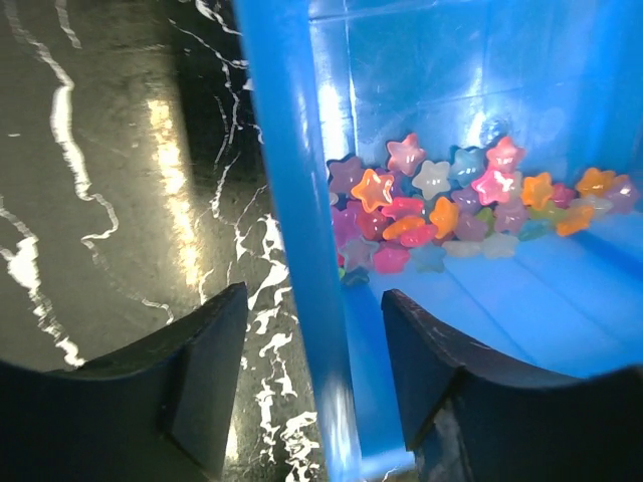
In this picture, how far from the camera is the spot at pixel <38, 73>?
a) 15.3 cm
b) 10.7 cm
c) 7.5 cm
a

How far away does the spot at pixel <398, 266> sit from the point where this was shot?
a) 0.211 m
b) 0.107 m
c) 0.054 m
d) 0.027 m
a

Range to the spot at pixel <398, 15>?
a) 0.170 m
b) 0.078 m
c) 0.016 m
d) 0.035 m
a

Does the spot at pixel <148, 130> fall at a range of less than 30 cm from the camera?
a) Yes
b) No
a

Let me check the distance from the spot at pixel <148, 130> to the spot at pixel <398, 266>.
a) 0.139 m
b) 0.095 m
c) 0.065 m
a

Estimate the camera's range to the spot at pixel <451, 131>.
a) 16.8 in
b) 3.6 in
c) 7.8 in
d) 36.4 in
c

